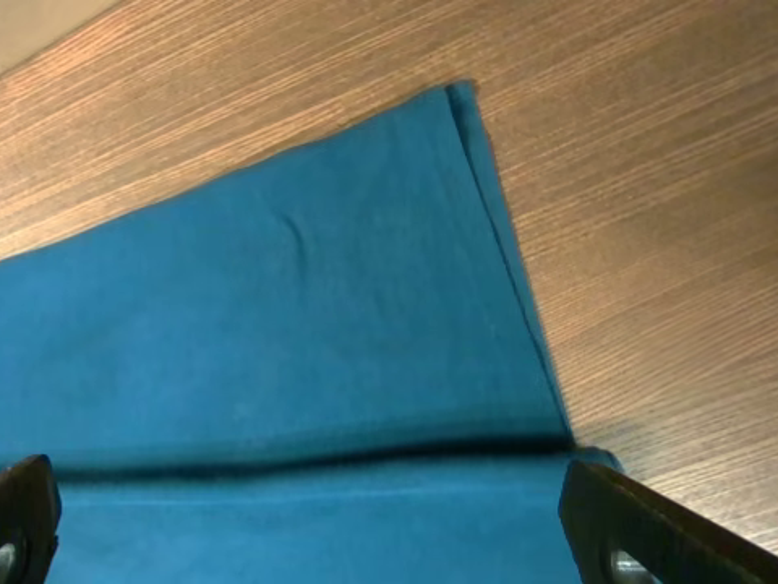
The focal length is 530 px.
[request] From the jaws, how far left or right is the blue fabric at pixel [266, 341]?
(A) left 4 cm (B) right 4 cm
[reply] (A)
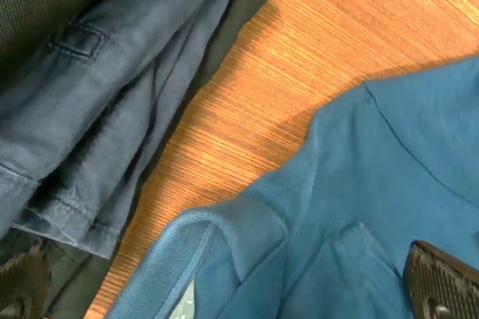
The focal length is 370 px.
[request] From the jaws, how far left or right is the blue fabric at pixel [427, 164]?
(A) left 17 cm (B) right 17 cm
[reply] (B)
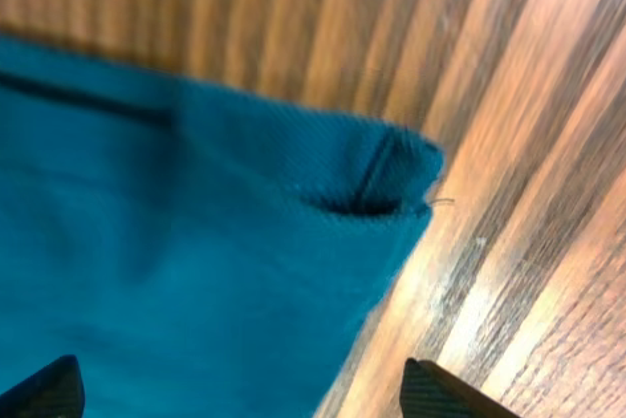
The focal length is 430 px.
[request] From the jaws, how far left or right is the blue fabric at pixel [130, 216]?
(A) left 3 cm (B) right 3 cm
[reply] (A)
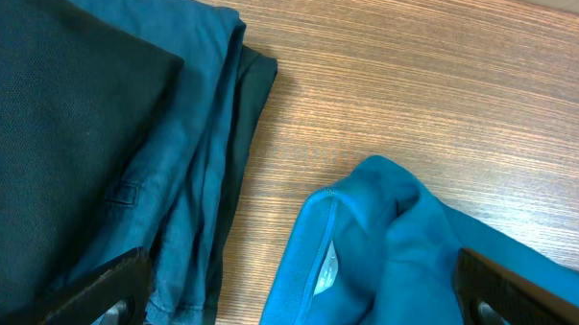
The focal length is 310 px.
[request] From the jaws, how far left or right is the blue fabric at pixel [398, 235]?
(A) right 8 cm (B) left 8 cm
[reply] (A)
